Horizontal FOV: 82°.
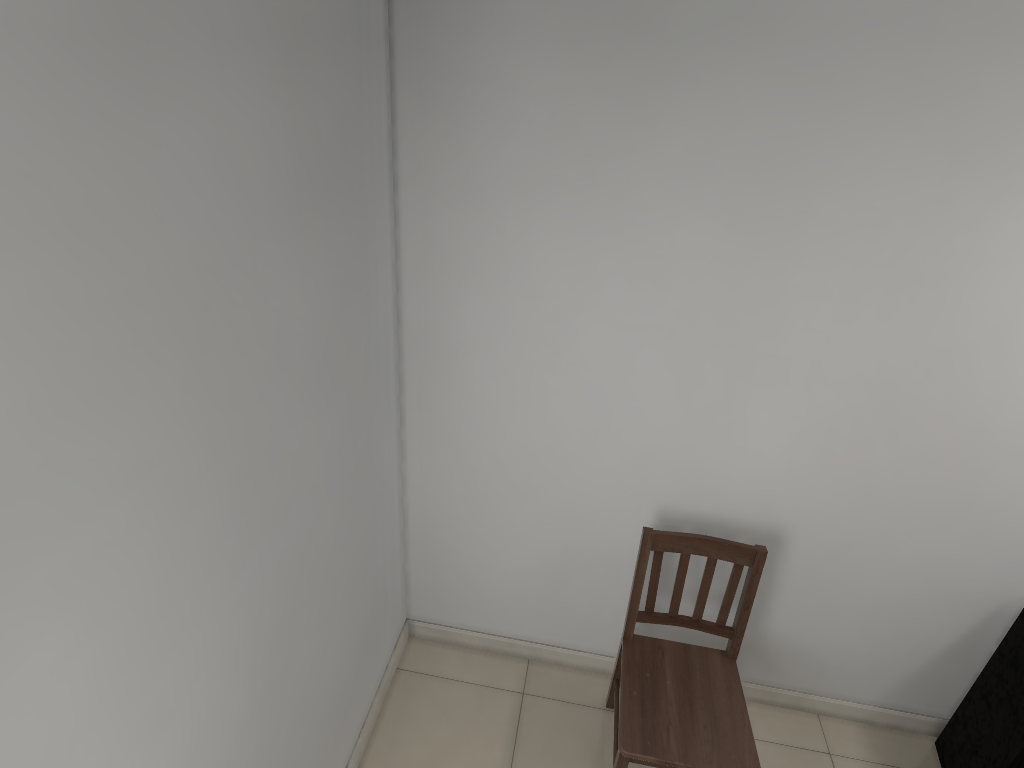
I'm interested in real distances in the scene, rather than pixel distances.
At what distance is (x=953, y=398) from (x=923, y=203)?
609 mm

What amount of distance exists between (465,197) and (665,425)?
0.969 m

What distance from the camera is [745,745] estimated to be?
182.3 centimetres

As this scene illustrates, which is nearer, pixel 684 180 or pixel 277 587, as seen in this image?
pixel 277 587

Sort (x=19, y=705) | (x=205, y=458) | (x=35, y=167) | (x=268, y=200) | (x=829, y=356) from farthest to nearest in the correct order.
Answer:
1. (x=829, y=356)
2. (x=268, y=200)
3. (x=205, y=458)
4. (x=19, y=705)
5. (x=35, y=167)

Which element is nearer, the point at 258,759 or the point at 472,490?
the point at 258,759

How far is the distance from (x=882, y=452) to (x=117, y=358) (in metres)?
2.035

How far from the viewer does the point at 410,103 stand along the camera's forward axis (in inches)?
64.26

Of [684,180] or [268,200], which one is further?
[684,180]

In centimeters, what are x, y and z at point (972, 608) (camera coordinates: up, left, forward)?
(-79.4, -162.8, 207.6)

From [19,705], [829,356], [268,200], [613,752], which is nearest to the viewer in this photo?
[19,705]

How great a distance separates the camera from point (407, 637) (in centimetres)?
260.9

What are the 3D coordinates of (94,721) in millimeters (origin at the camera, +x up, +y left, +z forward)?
(-489, 605, 850)

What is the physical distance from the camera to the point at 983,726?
6.752 ft

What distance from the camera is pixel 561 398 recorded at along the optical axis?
1971 millimetres

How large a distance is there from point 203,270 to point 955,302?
1859 mm

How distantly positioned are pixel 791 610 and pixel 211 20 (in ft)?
8.047

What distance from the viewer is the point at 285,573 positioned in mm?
1386

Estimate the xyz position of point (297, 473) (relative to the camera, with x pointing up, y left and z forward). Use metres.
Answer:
(-0.210, 0.504, 1.379)

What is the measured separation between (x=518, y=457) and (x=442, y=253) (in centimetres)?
76.7

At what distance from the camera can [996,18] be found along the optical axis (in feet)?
4.400

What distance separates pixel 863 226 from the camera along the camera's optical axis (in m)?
1.581

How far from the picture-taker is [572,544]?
2.248 meters
